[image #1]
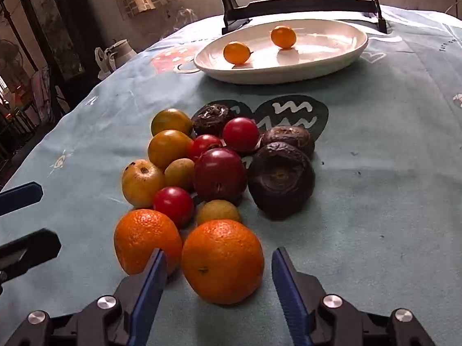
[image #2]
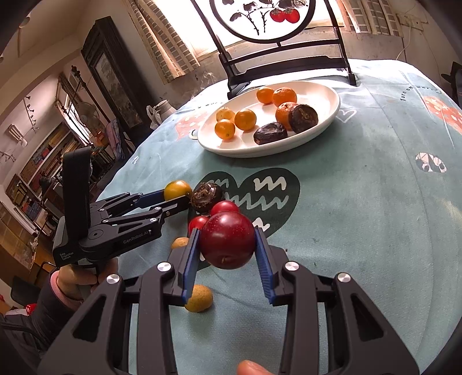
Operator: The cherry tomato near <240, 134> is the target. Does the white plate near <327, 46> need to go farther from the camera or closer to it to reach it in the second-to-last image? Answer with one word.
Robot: closer
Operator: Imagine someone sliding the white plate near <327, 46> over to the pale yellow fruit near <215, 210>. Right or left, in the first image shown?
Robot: left
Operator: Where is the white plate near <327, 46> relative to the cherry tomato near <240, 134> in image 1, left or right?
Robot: right
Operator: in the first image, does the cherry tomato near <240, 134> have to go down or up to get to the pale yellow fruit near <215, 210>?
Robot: down
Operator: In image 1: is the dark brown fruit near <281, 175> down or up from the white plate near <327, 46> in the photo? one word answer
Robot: down
